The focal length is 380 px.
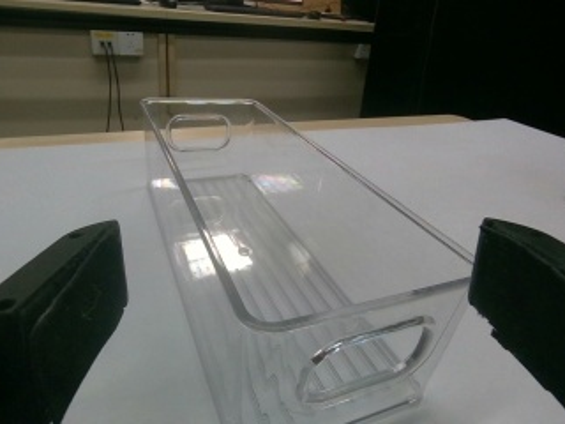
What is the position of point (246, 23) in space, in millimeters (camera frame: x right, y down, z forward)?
(-111, -566, 1144)

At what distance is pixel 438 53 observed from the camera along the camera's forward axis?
4.746 feet

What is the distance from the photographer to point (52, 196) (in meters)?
0.302

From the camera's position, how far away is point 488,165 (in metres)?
0.480

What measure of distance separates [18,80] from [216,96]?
718 millimetres

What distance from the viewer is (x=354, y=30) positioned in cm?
135.1

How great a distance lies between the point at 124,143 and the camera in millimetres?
400

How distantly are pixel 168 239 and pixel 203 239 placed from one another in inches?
5.02

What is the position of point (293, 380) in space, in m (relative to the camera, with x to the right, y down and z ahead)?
(0.004, 0.059, 0.133)

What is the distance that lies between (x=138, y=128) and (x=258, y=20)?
63.7cm

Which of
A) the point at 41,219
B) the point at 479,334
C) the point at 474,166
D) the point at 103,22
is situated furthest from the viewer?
the point at 103,22

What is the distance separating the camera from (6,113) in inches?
48.72

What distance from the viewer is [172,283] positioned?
0.237 metres

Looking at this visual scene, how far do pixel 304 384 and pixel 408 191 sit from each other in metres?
0.290

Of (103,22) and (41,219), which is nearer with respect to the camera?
(41,219)

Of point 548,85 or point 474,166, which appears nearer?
point 474,166

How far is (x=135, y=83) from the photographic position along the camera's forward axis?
4.607 feet
